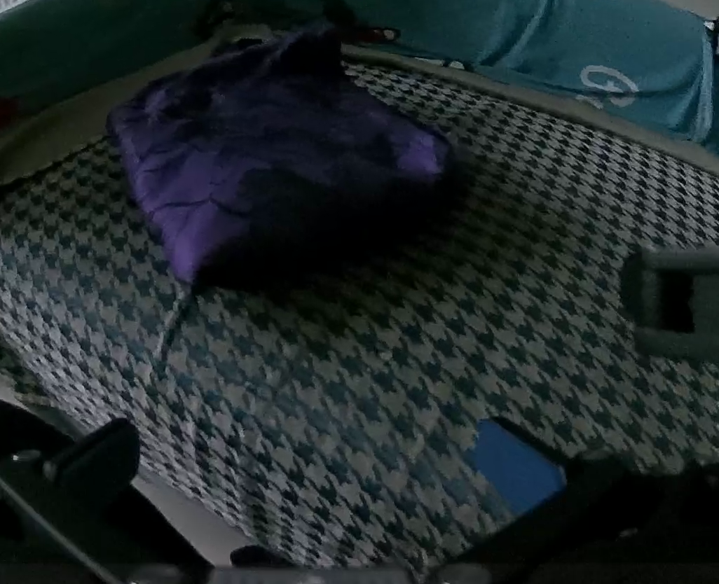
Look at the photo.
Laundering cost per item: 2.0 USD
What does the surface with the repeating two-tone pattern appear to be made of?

It appears to be covered in woven or printed fabric.

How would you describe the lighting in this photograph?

Dim and shadowy

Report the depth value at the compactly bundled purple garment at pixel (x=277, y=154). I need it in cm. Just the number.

37.5

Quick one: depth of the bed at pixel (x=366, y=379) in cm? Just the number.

32.9

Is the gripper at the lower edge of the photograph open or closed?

Open

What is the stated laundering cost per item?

2.0 USD

